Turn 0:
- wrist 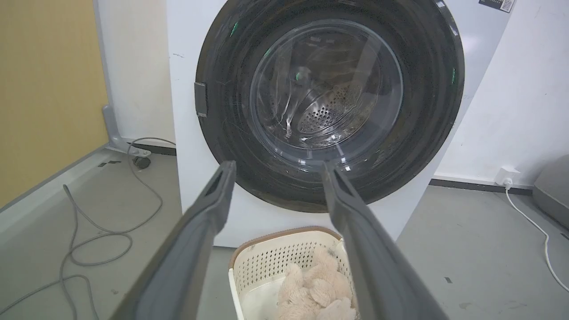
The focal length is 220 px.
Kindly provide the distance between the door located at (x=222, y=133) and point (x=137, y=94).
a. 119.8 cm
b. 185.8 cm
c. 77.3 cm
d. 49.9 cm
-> c
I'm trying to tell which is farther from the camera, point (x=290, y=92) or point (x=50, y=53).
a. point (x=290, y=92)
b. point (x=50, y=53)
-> b
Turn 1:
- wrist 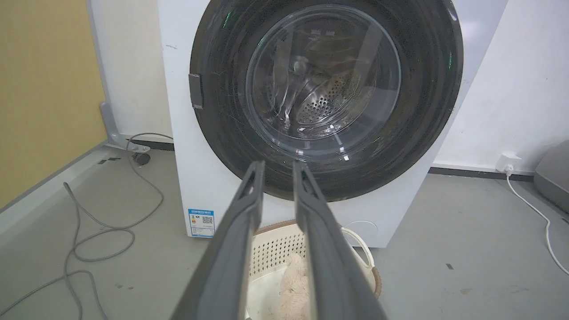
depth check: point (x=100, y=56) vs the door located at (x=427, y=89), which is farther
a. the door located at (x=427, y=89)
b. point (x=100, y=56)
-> b
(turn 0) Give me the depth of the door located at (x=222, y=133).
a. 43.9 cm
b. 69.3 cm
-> a
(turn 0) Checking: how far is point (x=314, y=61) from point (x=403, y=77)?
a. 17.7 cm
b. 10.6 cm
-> a
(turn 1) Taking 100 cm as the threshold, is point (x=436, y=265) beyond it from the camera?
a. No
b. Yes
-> a
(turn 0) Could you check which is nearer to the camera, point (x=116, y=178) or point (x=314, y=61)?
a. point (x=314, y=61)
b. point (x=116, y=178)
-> a
